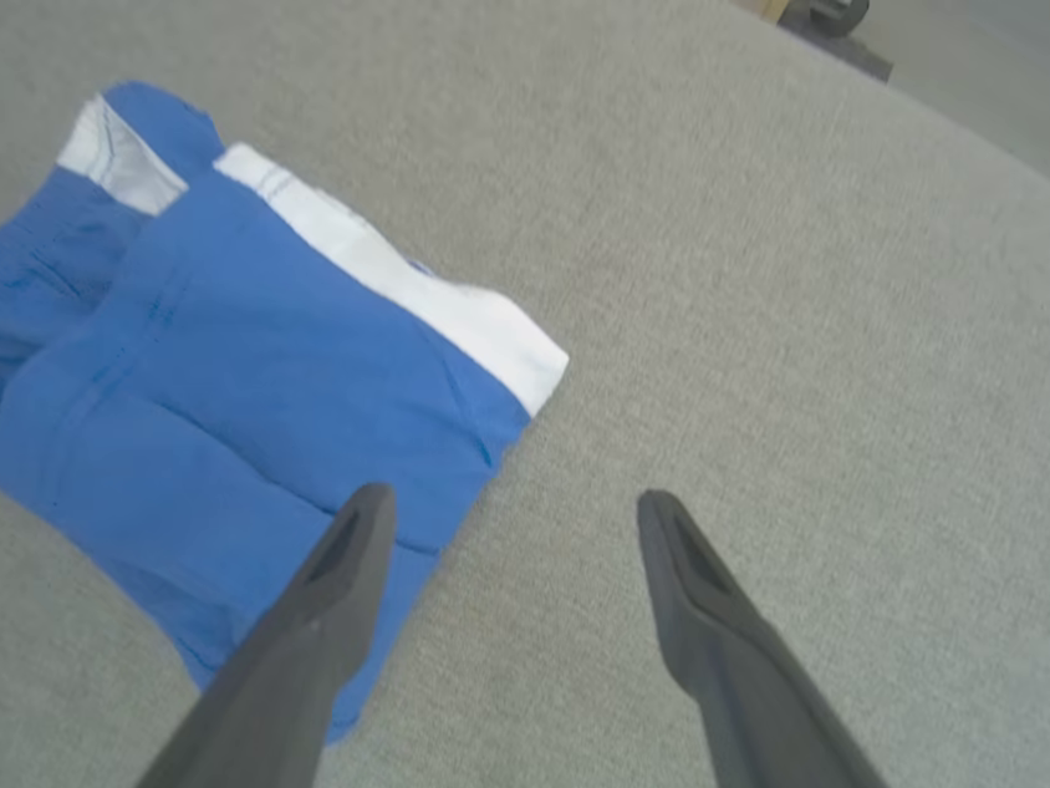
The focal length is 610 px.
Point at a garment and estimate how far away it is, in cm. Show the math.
Location: (184, 356)
Endpoints: (97, 563), (320, 193)
Apparent size = √((320 - 97)² + (563 - 193)²) = 432 px
True size ≈ 12.6 cm
Distance from the camera = focal length · true size / apparent size = 610 · 12.6 / 432 = 17.8 cm
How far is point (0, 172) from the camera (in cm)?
23.7
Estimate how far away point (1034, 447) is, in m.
0.25
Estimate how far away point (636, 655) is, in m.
0.22
